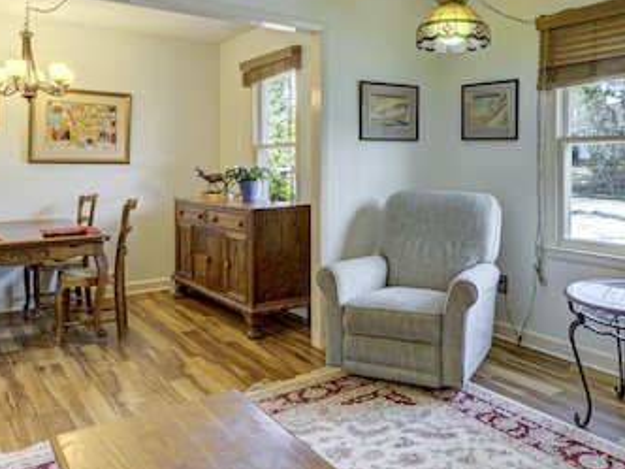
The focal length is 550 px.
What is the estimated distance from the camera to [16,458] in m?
2.60

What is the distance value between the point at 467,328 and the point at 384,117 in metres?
1.67

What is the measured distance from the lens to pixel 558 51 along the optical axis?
3.12 metres

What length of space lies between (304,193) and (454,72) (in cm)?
147

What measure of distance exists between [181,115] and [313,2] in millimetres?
2522

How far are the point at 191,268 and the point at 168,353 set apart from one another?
1.30m

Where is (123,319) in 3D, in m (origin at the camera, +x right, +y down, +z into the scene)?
(-1.28, 0.58, 4.28)

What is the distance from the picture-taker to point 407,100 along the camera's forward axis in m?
3.88

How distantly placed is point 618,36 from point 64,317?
4212mm

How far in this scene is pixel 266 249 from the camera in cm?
414

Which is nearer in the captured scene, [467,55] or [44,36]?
[467,55]

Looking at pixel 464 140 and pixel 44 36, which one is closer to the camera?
pixel 464 140

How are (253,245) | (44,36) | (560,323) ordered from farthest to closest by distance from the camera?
(44,36) > (253,245) > (560,323)

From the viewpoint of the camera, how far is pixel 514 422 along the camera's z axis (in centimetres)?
253

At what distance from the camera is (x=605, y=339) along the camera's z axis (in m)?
3.03

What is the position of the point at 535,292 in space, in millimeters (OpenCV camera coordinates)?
(1464, 384, 3466)

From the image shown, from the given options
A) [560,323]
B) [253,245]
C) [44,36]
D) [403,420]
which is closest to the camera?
[403,420]

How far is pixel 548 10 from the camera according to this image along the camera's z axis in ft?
10.4

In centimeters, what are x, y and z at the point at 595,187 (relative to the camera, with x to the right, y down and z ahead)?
(171, -28, 310)

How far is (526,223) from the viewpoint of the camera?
3467mm

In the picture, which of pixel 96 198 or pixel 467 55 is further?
pixel 96 198

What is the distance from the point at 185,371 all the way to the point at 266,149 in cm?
236

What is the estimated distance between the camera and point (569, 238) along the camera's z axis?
324 centimetres
